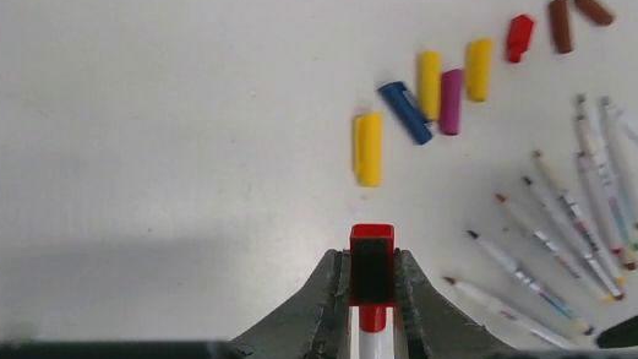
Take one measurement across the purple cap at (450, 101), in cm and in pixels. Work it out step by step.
Actual size: about 4.1 cm
Edge pixels: (449, 135), (452, 70)
Size in pixels = sqrt((452 - 449)^2 + (135 - 70)^2) = 65 px
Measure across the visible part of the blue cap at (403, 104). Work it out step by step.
Actual size: about 4.0 cm
Edge pixels: (388, 83), (429, 139)
Size in pixels = sqrt((429 - 388)^2 + (139 - 83)^2) = 69 px
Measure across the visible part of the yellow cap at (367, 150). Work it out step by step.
Actual size: about 3.9 cm
Edge pixels: (367, 114), (367, 185)
Size in pixels = 185 - 114 = 71 px
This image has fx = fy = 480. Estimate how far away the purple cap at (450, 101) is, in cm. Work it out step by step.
Distance from the camera = focal length * actual size / size in pixels = 480 * 4.1 / 65 = 30.3 cm
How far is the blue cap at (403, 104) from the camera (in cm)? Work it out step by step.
Distance from the camera = focal length * actual size / size in pixels = 480 * 4.0 / 69 = 27.8 cm
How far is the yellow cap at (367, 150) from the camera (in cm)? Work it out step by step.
Distance from the camera = focal length * actual size / size in pixels = 480 * 3.9 / 71 = 26.4 cm
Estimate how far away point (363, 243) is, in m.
0.140
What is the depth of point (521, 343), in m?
0.324
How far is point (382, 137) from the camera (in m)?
0.281
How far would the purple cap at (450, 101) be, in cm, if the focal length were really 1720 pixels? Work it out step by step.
Distance from the camera = focal length * actual size / size in pixels = 1720 * 4.1 / 65 = 108.5 cm
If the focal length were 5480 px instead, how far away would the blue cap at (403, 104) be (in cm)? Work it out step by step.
Distance from the camera = focal length * actual size / size in pixels = 5480 * 4.0 / 69 = 317.7 cm
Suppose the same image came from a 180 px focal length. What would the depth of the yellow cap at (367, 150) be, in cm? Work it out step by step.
Distance from the camera = focal length * actual size / size in pixels = 180 * 3.9 / 71 = 9.9 cm
